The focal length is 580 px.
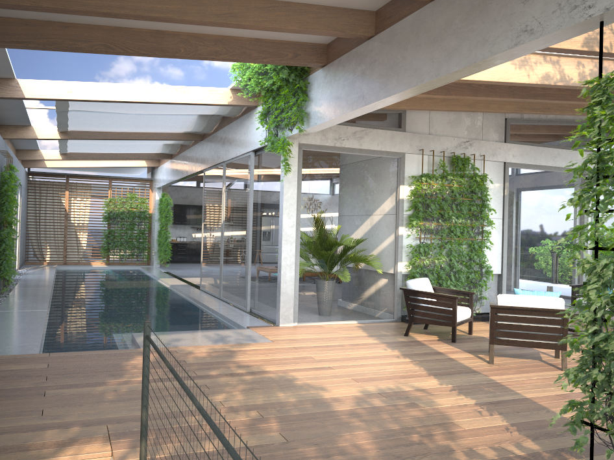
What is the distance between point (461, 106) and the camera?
29.0 feet

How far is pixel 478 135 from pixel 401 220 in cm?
208

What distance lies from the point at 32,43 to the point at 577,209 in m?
9.20

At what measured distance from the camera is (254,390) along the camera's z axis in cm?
494

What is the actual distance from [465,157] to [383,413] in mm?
5921

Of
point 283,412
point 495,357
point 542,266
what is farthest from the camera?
point 542,266

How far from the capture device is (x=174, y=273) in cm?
1743

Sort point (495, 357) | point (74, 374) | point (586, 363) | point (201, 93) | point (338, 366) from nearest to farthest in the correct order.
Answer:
point (586, 363) → point (74, 374) → point (338, 366) → point (495, 357) → point (201, 93)

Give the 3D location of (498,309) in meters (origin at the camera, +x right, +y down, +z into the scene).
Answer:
(2.05, 0.86, 6.20)

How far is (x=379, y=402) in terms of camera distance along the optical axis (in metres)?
4.70

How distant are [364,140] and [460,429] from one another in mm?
5409

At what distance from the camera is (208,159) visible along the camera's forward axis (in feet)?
41.6

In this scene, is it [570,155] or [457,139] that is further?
[570,155]

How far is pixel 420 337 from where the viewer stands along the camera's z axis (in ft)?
25.3

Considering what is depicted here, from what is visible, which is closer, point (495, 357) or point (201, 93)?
point (495, 357)

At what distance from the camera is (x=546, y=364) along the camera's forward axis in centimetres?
629

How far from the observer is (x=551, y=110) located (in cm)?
955

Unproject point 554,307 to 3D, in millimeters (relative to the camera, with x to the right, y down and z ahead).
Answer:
(2585, 813, 6045)

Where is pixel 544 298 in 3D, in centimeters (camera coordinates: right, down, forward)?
(249, 71, 607)

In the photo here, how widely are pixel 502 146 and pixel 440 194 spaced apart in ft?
5.49

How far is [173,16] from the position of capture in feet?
16.9

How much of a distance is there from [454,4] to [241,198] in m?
6.16

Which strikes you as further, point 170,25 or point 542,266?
point 542,266
